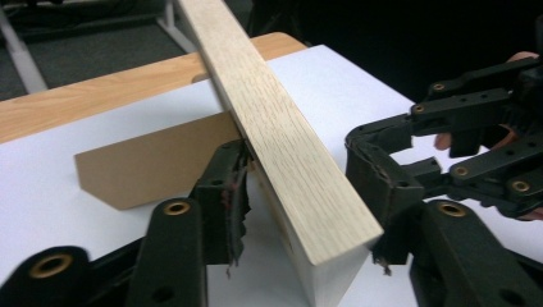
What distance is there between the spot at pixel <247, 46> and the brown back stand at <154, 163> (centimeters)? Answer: 13.8 cm.
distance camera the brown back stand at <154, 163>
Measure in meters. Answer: 0.227 m.
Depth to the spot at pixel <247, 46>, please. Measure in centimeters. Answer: 13.6 cm.
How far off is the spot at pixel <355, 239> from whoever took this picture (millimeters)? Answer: 69 mm.
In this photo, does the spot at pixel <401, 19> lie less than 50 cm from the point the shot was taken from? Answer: No.
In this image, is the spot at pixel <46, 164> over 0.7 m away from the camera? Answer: No.
